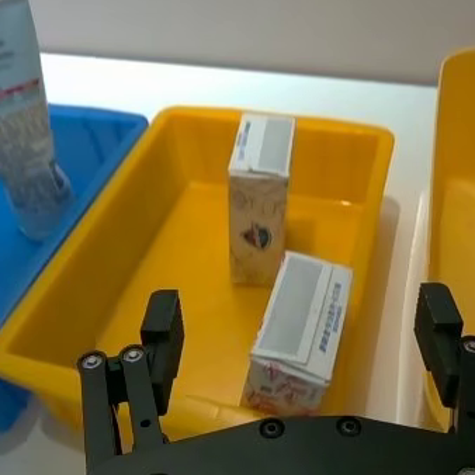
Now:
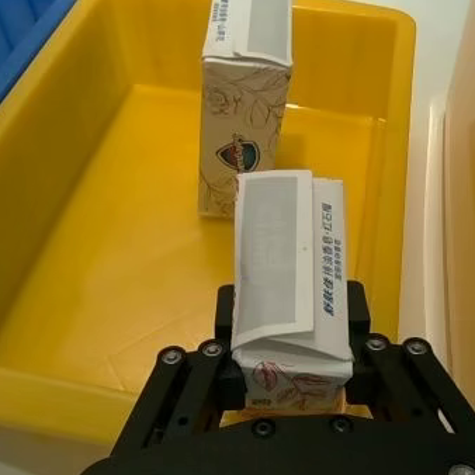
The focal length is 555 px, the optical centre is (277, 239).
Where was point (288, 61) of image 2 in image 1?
[286, 173]
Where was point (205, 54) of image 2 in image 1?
[230, 168]
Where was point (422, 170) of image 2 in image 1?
[408, 246]
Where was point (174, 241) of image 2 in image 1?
[212, 299]
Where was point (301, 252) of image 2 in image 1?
[276, 298]
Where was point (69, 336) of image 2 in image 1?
hidden
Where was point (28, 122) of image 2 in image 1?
[112, 214]
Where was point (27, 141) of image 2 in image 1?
[110, 226]
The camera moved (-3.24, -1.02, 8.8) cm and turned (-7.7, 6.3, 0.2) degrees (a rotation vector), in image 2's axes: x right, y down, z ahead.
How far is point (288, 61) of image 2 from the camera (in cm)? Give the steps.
Same point in image 1: (286, 173)
Lens distortion: small
With the camera's turn undone = (286, 173) rotated by (7.7, -6.3, -0.2) degrees = (224, 95)
Parallax in x = 224 - 288 = -64 px
Pixels from centre = 224 - 277 = -53 px
Depth = (focal length * move right - pixels from centre * move ahead) / parallax = (555 * (-3.24) - (-53) * 8.8) / (-64) = (-1798.2 - (-466.4)) / (-64) = -1331.8 / (-64) = 20.8 cm
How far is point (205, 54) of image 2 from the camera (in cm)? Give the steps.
Same point in image 1: (230, 168)
Lens distortion: small
With the camera's turn undone = (230, 168) rotated by (7.7, -6.3, -0.2) degrees = (165, 89)
Parallax in x = 165 - 205 = -40 px
Pixels from centre = 165 - 277 = -112 px
Depth = (focal length * move right - pixels from centre * move ahead) / parallax = (555 * (-3.24) - (-112) * 8.8) / (-40) = (-1798.2 - (-985.6)) / (-40) = -812.6 / (-40) = 20.3 cm
